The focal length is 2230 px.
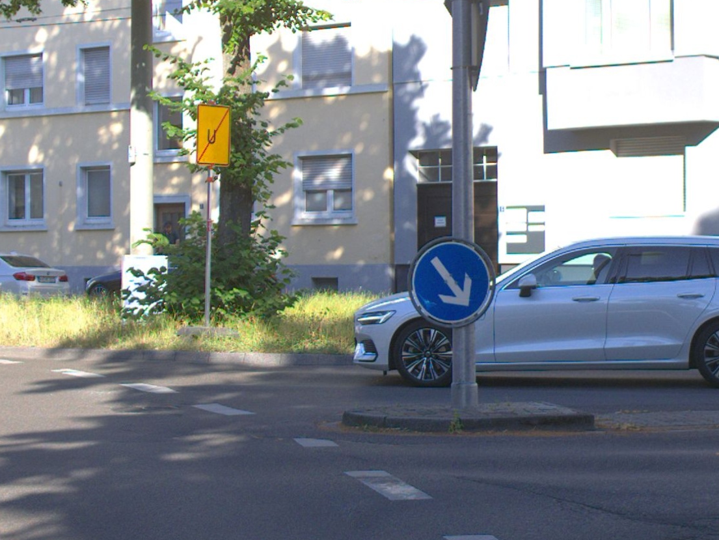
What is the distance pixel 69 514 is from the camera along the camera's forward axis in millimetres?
12044

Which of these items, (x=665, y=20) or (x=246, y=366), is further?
(x=665, y=20)

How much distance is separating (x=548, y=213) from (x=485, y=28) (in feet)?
14.6

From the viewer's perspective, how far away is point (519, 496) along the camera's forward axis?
1262cm

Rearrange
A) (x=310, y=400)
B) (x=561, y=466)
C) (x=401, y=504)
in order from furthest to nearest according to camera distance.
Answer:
1. (x=310, y=400)
2. (x=561, y=466)
3. (x=401, y=504)

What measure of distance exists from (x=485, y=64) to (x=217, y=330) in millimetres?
21973

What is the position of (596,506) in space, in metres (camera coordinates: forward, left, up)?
(12.30, -1.31, -1.29)

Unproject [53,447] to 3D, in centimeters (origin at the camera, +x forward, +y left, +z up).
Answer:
(1607, 221, -127)

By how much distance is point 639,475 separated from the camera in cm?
1372

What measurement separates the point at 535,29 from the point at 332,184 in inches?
265

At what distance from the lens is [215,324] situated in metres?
28.8

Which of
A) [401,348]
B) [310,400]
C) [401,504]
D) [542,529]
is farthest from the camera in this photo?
[401,348]

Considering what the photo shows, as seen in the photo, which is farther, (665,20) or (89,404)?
(665,20)

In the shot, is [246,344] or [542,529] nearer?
[542,529]

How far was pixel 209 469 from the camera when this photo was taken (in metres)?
14.1

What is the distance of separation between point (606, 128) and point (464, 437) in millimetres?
30043

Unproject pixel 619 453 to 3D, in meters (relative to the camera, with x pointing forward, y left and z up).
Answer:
(15.07, -1.76, -1.23)

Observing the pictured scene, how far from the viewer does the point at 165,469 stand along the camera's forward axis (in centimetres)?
1425

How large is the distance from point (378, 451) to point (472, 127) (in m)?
33.1

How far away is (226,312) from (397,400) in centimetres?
926

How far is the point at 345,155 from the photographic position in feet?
166

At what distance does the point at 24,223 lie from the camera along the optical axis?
5759 cm

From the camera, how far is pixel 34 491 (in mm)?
13009
